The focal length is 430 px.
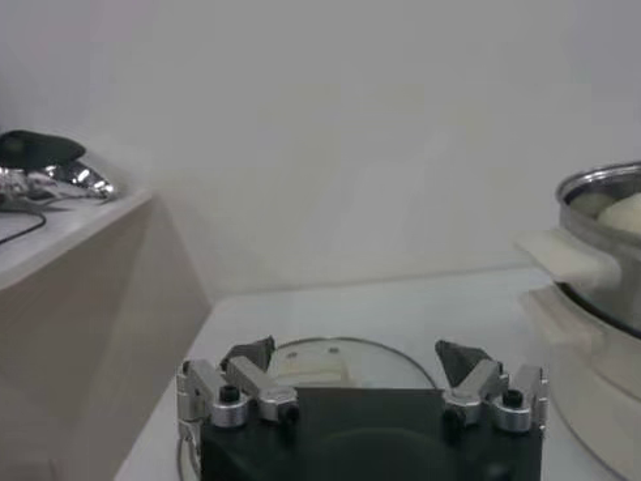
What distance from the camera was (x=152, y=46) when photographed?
0.642m

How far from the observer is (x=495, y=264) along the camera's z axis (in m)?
0.717

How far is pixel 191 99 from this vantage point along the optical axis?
2.186ft

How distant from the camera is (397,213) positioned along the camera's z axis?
2.306 feet

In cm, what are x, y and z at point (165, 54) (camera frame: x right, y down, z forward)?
(-22.9, -27.5, 64.5)

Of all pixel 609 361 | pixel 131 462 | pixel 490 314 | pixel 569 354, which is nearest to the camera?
pixel 609 361

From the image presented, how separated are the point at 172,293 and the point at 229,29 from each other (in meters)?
0.455

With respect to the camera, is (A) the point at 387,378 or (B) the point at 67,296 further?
(B) the point at 67,296

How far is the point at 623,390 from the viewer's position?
32.1 centimetres

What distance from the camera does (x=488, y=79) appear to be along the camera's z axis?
2.009 ft

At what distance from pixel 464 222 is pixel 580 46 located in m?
0.299

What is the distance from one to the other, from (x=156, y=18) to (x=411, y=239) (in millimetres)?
511

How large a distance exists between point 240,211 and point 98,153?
240mm

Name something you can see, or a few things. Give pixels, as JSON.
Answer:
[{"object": "cover", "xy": [334, 360]}]

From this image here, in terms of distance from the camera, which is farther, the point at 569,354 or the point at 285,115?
the point at 285,115

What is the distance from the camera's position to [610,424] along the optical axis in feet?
1.109

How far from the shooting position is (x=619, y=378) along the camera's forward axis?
1.048 ft

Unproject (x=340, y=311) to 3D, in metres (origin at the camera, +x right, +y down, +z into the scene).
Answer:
(0.031, 0.109, 0.662)
